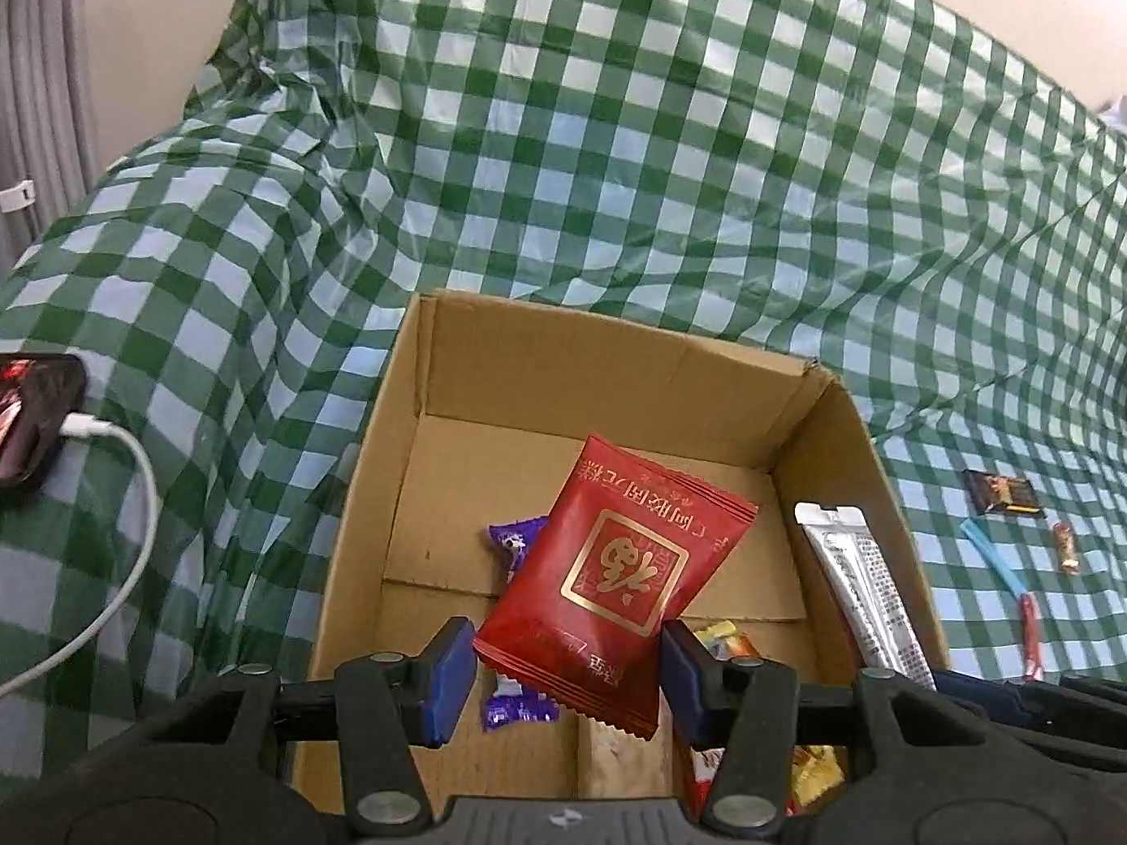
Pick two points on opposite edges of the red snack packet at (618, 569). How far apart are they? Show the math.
Physical size ≈ 6.8 cm
Edges: (557, 701), (665, 468)
Size in pixels = sqrt((665 - 557)^2 + (701 - 468)^2) = 257 px
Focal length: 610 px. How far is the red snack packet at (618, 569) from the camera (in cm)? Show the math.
Distance from the camera = focal length * physical size / size in pixels = 610 * 6.8 / 257 = 16.1 cm
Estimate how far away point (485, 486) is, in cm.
38.0
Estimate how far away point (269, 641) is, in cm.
31.2
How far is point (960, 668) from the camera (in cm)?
39.5
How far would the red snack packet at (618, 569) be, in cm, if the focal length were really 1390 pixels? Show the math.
Distance from the camera = focal length * physical size / size in pixels = 1390 * 6.8 / 257 = 36.8 cm
